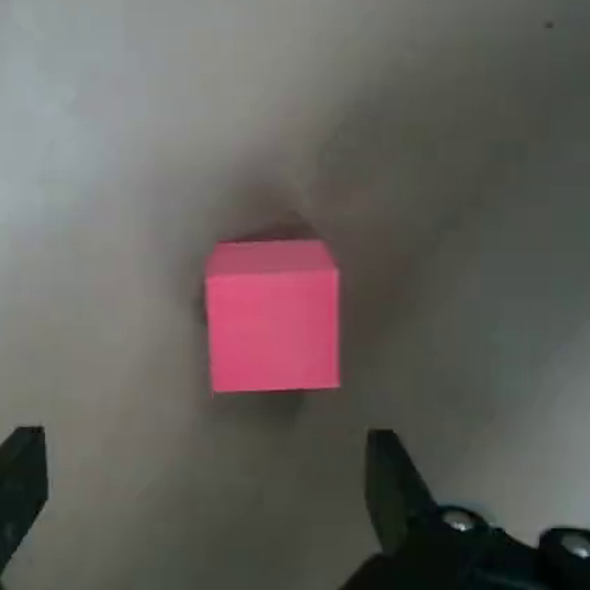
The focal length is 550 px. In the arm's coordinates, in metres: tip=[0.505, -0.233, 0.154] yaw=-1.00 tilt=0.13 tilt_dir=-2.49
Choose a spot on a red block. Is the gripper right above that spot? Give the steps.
Red block: at (271, 291)
Going straight down, the gripper lands at: (220, 323)
Error right in the picture ≈ 0.022 m
Error up in the picture ≈ 0.014 m
Picture right, in the arm's axes = (cos(yaw), sin(yaw)) = (cos(-1.00), sin(-1.00)) = (0.540, -0.841)
Picture up, in the arm's axes = (-sin(yaw), cos(yaw)) = (0.841, 0.540)
Move = error right * picture right + error up * picture up = 0.022 * (0.540, -0.841) + 0.014 * (0.841, 0.540) = (0.024, -0.011) m
Goal = tip + move = (0.505, -0.233) + (0.024, -0.011) = (0.529, -0.244) m
Distance to move = sqrt(0.024^2 + (-0.011)^2) = 0.026 m
Lined up (within 0.02 m)? 0.026 >= 0.02, so no
